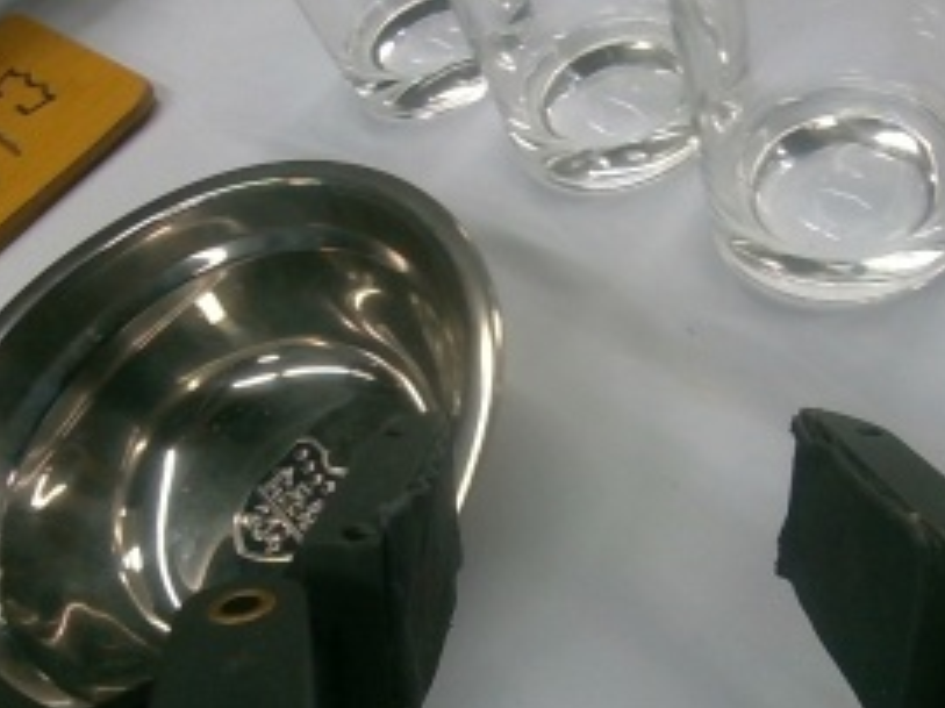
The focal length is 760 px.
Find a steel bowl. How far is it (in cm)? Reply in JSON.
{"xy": [266, 319], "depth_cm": 19.4}
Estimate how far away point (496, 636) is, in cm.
15.9
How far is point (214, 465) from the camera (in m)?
0.195
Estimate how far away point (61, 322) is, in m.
0.179
